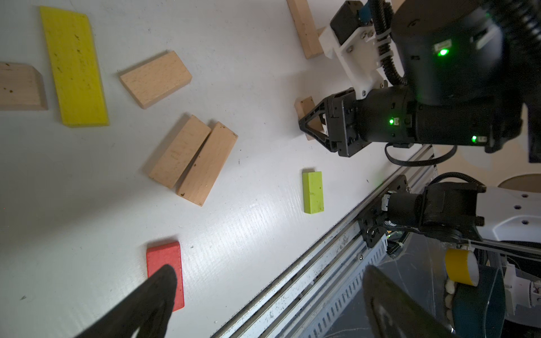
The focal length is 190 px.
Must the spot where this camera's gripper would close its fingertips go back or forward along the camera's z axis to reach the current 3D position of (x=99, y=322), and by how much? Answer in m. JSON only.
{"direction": "back", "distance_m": 0.034}

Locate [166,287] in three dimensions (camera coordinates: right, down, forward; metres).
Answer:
(-0.047, 0.051, 0.086)

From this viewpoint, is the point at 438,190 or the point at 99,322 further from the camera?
the point at 438,190

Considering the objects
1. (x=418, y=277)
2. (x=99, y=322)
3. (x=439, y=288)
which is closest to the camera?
(x=99, y=322)

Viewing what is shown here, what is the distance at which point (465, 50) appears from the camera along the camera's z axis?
11.8 centimetres

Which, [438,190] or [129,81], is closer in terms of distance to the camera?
[129,81]

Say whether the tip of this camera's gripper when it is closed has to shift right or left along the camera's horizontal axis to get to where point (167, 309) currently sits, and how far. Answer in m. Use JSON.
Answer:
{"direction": "left", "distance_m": 0.047}

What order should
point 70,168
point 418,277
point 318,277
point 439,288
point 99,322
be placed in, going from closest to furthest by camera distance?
point 99,322 < point 70,168 < point 318,277 < point 418,277 < point 439,288

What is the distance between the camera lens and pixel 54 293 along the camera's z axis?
15.3 cm

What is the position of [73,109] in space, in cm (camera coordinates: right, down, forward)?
(-16.2, -4.5, 15.5)

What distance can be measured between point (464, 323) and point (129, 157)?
2.689 ft

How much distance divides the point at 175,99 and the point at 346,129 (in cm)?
19.5

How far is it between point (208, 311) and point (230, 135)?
19.0 centimetres

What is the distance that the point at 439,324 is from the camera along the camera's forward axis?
0.061 m

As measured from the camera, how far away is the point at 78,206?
0.534 ft

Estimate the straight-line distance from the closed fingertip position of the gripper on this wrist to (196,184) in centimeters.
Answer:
13.5

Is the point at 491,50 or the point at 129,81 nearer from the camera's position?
the point at 491,50

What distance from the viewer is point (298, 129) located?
294mm

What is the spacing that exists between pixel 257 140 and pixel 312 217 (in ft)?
0.477

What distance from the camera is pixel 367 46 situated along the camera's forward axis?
0.213 metres

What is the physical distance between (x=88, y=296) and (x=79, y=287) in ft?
0.035

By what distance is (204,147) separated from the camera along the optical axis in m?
0.206

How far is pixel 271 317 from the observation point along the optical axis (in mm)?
253

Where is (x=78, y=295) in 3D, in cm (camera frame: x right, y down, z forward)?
(-16.2, 10.1, 16.0)

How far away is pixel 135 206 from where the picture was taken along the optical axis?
183mm

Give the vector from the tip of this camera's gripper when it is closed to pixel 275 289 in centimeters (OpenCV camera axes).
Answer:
(0.9, 10.5, 16.3)

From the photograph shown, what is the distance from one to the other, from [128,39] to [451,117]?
0.309 meters
